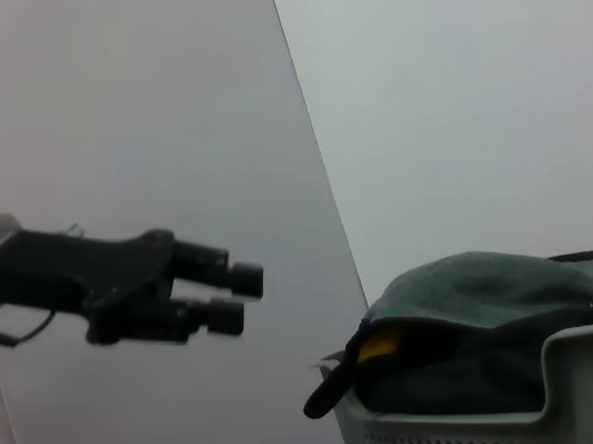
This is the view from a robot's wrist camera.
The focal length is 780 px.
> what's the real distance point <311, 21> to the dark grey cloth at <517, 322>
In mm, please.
Roughly 495 millimeters.
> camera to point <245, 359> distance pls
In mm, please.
Maybe 809 millimeters.
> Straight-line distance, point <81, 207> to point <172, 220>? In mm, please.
Roughly 85 millimeters in a straight line.
